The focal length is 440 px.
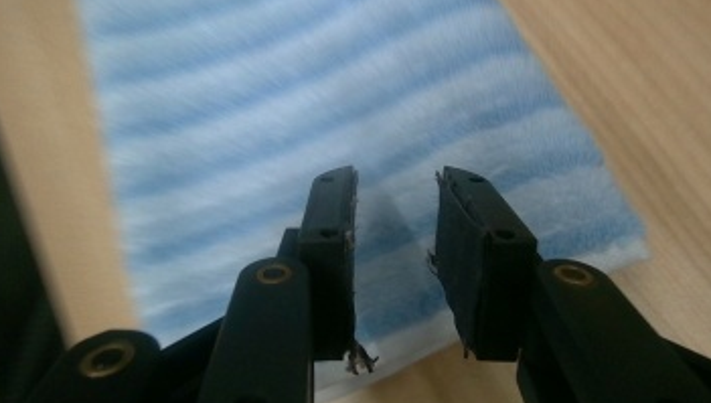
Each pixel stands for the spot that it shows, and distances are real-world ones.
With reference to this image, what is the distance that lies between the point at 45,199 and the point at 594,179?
186 millimetres

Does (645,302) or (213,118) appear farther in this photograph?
(213,118)

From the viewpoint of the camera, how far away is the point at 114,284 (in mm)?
144

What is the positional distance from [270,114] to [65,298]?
0.09m

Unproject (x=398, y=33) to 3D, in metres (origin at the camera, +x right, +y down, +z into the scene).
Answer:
(0.015, -0.061, 0.158)

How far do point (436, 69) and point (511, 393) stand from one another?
10.5cm

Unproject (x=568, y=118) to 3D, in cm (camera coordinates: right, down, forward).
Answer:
(7.1, -2.8, 14.6)

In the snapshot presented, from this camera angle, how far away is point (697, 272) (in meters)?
0.13

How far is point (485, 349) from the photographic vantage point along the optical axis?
7.9 cm

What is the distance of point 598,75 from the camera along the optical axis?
0.15 meters

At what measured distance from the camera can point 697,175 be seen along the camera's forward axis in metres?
0.14

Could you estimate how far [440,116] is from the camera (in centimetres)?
14.2

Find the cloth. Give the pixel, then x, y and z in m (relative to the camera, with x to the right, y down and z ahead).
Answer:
[280, 96], at (-0.027, -0.039, 0.159)

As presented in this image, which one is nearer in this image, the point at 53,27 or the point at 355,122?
the point at 355,122

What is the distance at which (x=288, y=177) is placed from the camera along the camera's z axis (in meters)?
0.15

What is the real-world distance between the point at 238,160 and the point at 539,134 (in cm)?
10.0

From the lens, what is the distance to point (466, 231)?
0.275ft

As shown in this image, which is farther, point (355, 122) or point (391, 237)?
point (355, 122)
